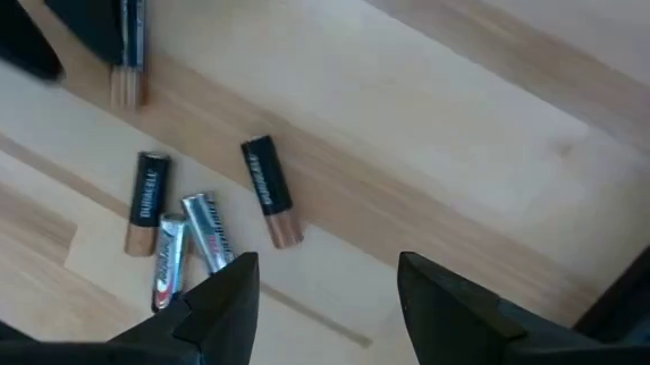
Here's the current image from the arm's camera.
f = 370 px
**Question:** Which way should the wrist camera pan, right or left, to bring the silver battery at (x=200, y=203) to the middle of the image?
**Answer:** left

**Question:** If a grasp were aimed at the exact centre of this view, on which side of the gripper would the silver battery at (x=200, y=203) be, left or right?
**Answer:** left

